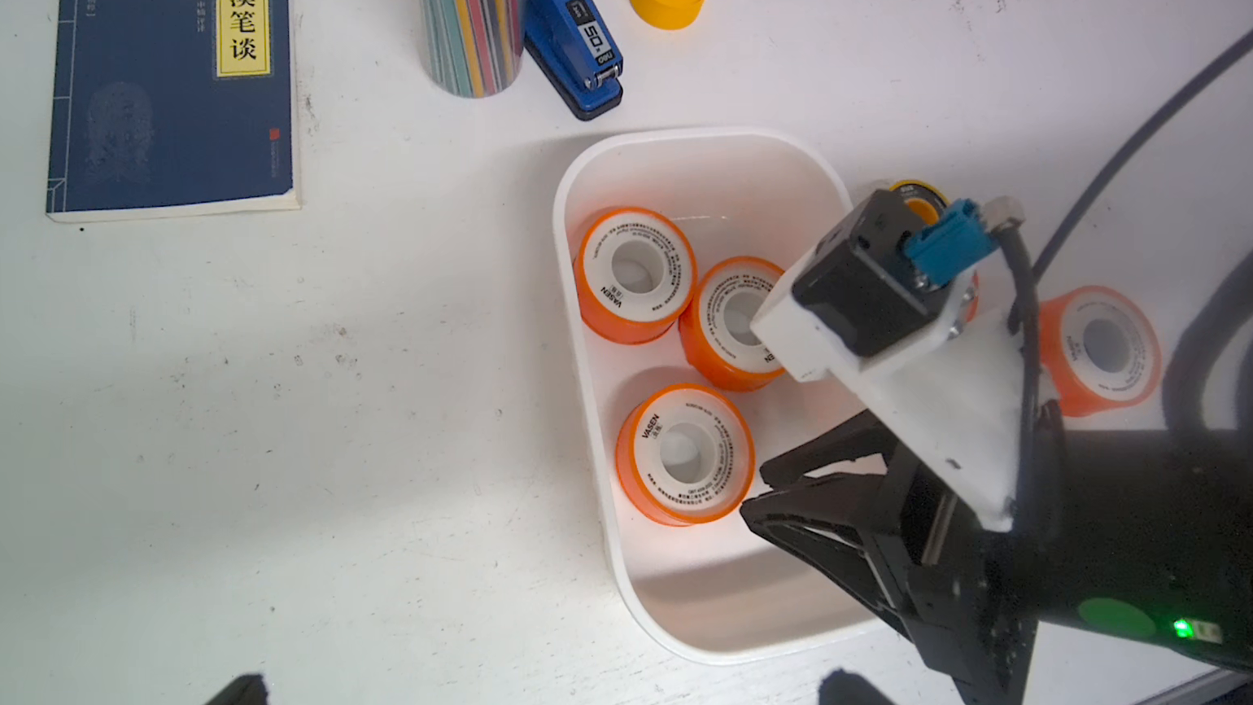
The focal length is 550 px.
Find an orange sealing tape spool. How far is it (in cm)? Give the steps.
Location: (632, 259)
Edges: (607, 338), (659, 214)
Size in pixels = √((659 - 607)² + (338 - 214)²) = 134 px
Real size ≈ 7.4 cm
Depth = focal length · real size / size in pixels = 550 · 7.4 / 134 = 30.4 cm
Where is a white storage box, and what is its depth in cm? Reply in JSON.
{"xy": [719, 594], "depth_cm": 30.0}
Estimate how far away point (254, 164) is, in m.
0.31
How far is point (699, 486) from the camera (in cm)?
28.6
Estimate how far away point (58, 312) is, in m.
0.29
